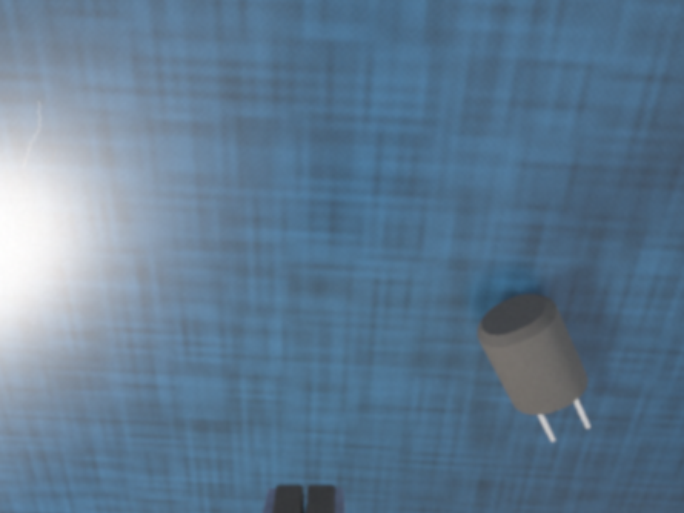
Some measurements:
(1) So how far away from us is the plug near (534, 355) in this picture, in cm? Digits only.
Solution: 17.8
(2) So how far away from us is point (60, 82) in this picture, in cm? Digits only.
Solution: 17.3
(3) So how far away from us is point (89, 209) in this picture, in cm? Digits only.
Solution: 18.9
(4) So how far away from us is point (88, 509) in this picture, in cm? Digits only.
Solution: 24.4
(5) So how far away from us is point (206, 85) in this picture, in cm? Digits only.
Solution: 17.2
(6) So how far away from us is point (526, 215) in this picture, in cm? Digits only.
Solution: 18.5
